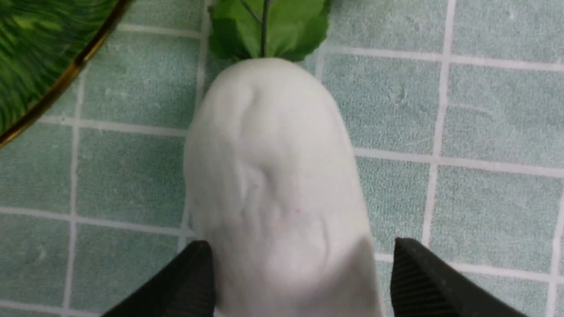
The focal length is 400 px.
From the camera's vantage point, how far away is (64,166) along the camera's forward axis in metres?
0.168

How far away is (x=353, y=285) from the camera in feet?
0.350

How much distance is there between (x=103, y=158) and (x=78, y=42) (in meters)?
0.047

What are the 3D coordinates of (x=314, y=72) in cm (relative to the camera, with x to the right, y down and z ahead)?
(1.0, -3.8, 16.3)

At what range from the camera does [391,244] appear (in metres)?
0.158

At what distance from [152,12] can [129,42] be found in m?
0.015

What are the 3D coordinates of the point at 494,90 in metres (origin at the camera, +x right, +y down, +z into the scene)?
(0.079, -0.029, 0.156)

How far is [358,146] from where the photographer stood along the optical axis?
0.523 feet

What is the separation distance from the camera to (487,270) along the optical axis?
155 millimetres

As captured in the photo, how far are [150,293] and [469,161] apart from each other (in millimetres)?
125

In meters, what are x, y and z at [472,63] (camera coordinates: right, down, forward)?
(0.071, -0.040, 0.158)

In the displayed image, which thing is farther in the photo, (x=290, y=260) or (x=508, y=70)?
(x=508, y=70)

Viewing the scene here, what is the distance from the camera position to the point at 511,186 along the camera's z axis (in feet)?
0.507

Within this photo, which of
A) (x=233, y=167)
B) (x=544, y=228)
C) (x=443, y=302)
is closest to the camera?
(x=443, y=302)

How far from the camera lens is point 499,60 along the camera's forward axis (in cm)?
15.7

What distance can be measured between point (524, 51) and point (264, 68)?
10.8 centimetres

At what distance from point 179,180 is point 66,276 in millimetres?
64

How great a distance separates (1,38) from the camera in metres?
0.163

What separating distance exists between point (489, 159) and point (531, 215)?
0.026 metres

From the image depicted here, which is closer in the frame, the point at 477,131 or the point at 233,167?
the point at 233,167

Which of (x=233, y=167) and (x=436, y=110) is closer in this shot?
(x=233, y=167)

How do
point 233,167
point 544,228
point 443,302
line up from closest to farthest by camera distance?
point 443,302
point 233,167
point 544,228

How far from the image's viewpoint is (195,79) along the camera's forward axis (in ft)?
0.537
